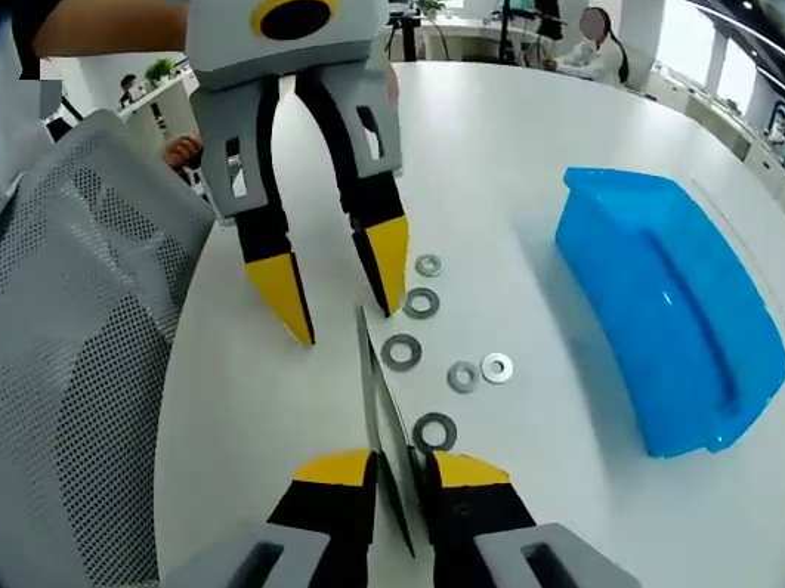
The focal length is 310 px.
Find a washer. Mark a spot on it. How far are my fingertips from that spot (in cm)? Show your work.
Where the fingertips would meet: at (413, 455), depth: about 12.5 cm
Washer: at (433, 417), depth: about 13.3 cm
Ahead = object depth - fingertip depth = 13.3 - 12.5 = 0.8 cm
Right of the fingertips: about 0.9 cm
Down from the fingertips: about -1.6 cm
Distance = sqrt(ahead^2 + right^2 + down^2) = sqrt(0.8^2 + 0.9^2 + (-1.6)^2) = 2.0 cm
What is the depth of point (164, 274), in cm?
19.2
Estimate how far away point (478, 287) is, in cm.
17.2
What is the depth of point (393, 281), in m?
0.15
